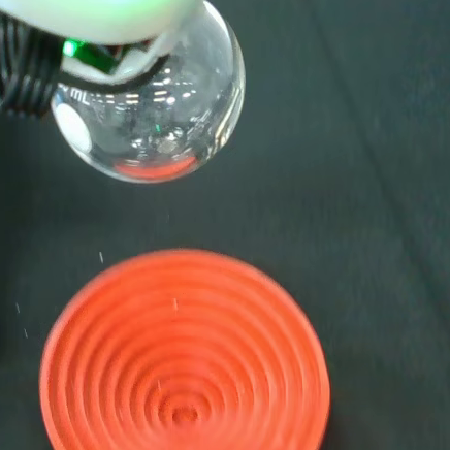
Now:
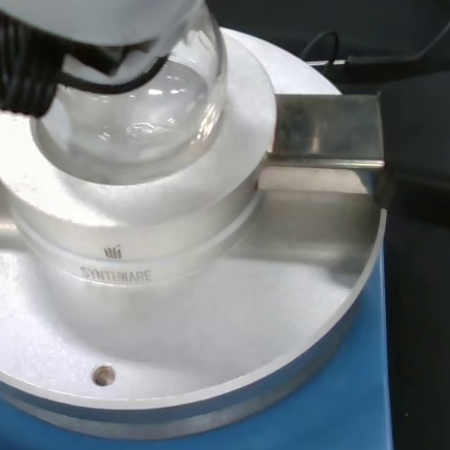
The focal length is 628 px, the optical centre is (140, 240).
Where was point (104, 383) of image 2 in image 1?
out of view
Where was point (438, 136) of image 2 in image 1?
out of view
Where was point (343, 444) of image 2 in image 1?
out of view
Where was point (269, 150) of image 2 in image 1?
out of view
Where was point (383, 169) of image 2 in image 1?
out of view
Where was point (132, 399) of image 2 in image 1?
out of view
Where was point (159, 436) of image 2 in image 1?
out of view
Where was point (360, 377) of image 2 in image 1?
out of view
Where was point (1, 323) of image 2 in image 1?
out of view
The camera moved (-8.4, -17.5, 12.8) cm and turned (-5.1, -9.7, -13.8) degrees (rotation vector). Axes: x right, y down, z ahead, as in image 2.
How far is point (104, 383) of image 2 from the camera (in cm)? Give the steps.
In image 1: out of view, so can't triangulate
Depth by eye ≈ 15.5 cm
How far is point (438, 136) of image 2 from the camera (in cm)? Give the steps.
In image 1: out of view, so can't triangulate
Depth by eye ≈ 15.6 cm
